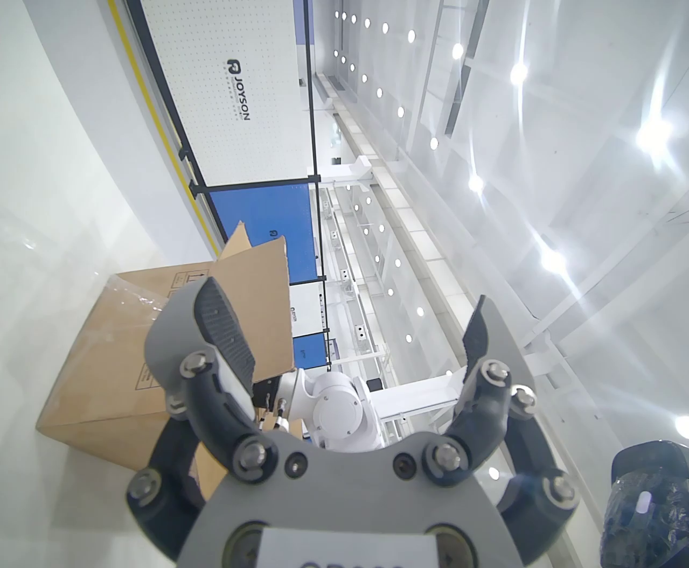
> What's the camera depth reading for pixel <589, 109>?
2.29 m
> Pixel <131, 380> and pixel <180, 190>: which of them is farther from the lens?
Pixel <180, 190>
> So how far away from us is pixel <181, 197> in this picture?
2.13 m
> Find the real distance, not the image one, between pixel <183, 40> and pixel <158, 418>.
2.28 m
